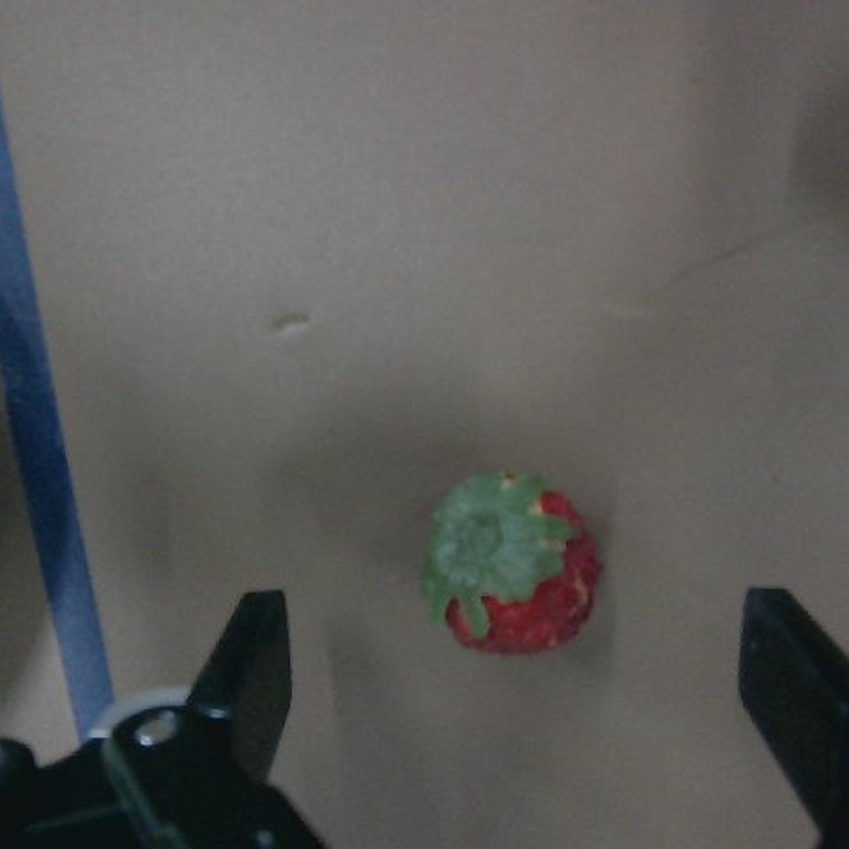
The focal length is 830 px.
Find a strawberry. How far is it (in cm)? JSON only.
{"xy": [508, 579], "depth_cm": 14.2}
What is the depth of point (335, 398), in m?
0.154
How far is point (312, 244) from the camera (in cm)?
14.4
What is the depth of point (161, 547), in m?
0.165
